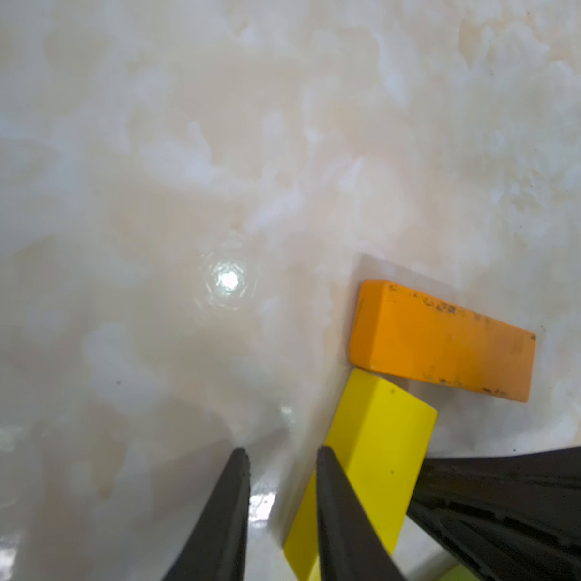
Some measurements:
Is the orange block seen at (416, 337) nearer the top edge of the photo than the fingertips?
yes

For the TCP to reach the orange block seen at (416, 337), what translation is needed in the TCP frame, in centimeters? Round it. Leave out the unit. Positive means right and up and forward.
[+4, +2, +3]

